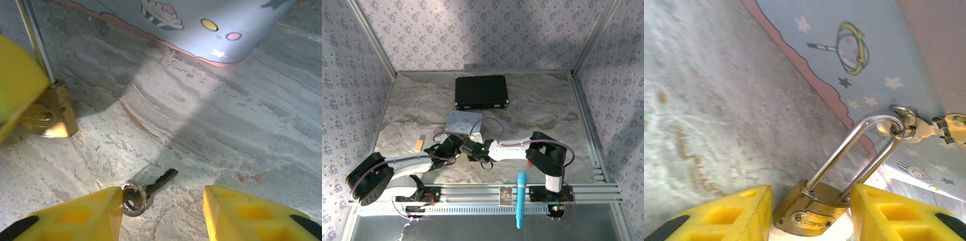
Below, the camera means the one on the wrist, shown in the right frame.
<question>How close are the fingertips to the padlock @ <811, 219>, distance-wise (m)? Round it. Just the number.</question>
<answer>0.01</answer>
